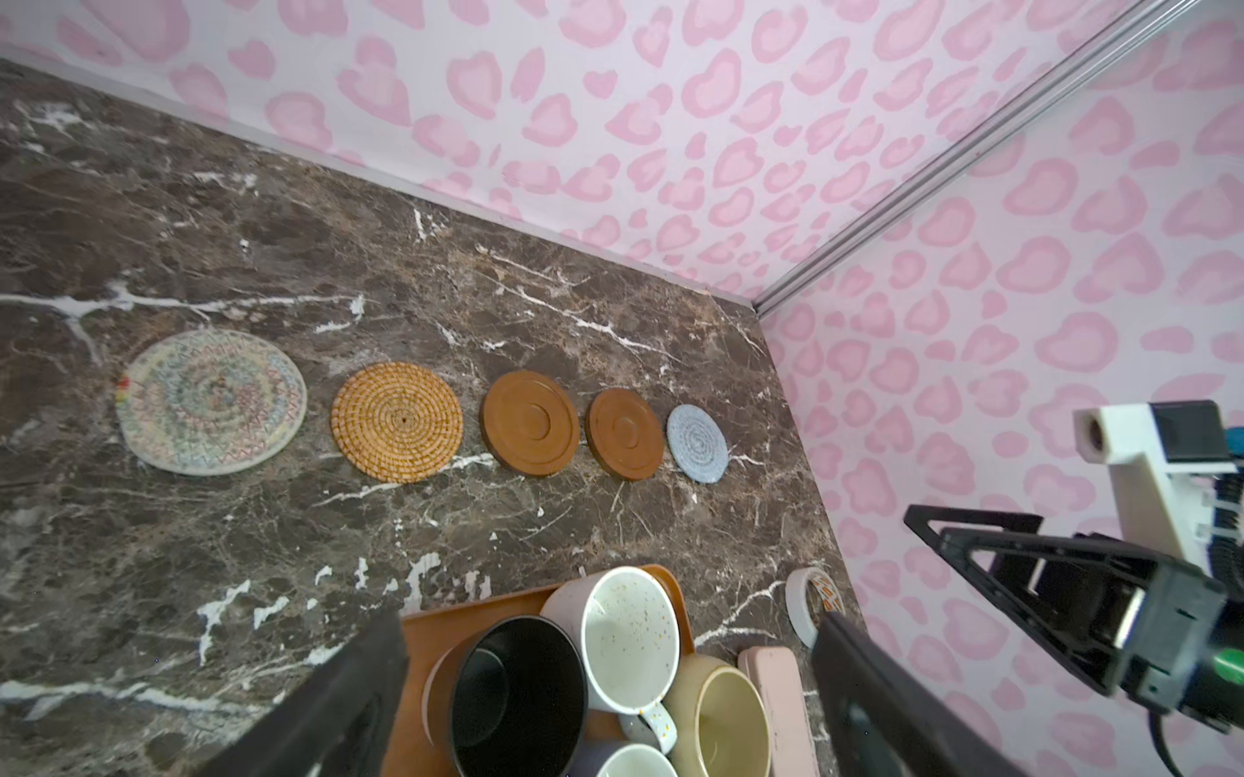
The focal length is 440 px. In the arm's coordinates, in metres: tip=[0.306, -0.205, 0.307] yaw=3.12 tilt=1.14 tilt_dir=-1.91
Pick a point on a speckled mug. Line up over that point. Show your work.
Speckled mug: pixel (615, 608)
Going straight down, the gripper lands at: (359, 675)
Gap right in the picture ≈ 0.183 m
Gap up in the picture ≈ 0.047 m
Picture right, in the arm's axes = (cos(yaw), sin(yaw)) = (cos(3.12), sin(3.12)) = (-1.000, 0.022)
Picture up, in the arm's axes = (-sin(yaw), cos(yaw)) = (-0.022, -1.000)
Move = gap right × picture right + gap up × picture up = 0.183 × (-1.000, 0.022) + 0.047 × (-0.022, -1.000) = (-0.184, -0.043) m
Target = tip + move = (0.306, -0.205) + (-0.184, -0.043) = (0.122, -0.248) m
Distance to move = √((-0.184)² + (-0.043)²) = 0.189 m
Lined up before the move (within 0.02 m)? 0.189 ≥ 0.02, so no
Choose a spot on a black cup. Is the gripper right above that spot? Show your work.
Black cup: pixel (507, 691)
Going straight down, the gripper lands at: (359, 675)
Gap right in the picture ≈ 0.105 m
Gap up in the picture ≈ -0.009 m
Picture right, in the arm's axes = (cos(yaw), sin(yaw)) = (cos(3.12), sin(3.12)) = (-1.000, 0.022)
Picture up, in the arm's axes = (-sin(yaw), cos(yaw)) = (-0.022, -1.000)
Move = gap right × picture right + gap up × picture up = 0.105 × (-1.000, 0.022) + (-0.009) × (-0.022, -1.000) = (-0.105, 0.011) m
Target = tip + move = (0.306, -0.205) + (-0.105, 0.011) = (0.201, -0.194) m
Distance to move = √((-0.105)² + 0.011²) = 0.106 m
Lined up (within 0.02 m)? 0.106 ≥ 0.02, so no
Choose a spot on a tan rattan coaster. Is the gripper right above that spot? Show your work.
Tan rattan coaster: pixel (395, 406)
Going straight down, the gripper lands at: (359, 675)
Gap right in the picture ≈ -0.024 m (measured in the arm's xy plane; from this camera angle, the point appears right of the landing spot)
Gap up in the picture ≈ 0.191 m
Picture right, in the arm's axes = (cos(yaw), sin(yaw)) = (cos(3.12), sin(3.12)) = (-1.000, 0.022)
Picture up, in the arm's axes = (-sin(yaw), cos(yaw)) = (-0.022, -1.000)
Move = gap right × picture right + gap up × picture up = -0.024 × (-1.000, 0.022) + 0.191 × (-0.022, -1.000) = (0.020, -0.192) m
Target = tip + move = (0.306, -0.205) + (0.020, -0.192) = (0.326, -0.397) m
Distance to move = √(0.020² + (-0.192)²) = 0.193 m
Lined up (within 0.02 m)? 0.193 ≥ 0.02, so no
